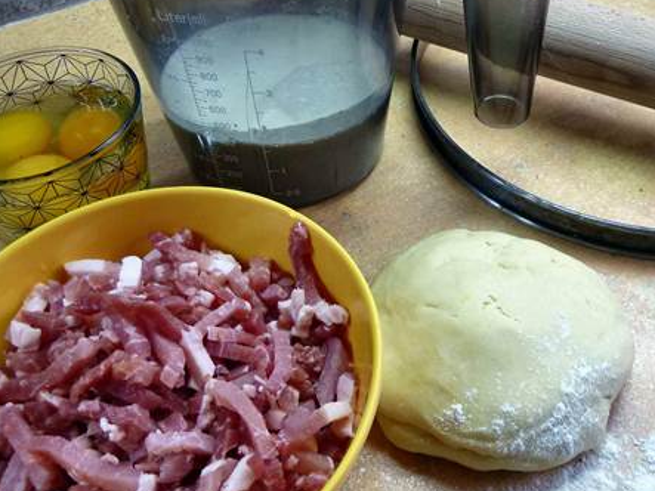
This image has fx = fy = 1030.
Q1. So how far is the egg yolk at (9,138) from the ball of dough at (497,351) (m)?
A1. 0.270 m

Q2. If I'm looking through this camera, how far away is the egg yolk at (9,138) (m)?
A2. 0.523 m

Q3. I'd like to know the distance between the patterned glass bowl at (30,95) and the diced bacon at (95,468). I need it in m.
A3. 0.231 m

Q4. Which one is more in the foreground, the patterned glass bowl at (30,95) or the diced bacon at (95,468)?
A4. the diced bacon

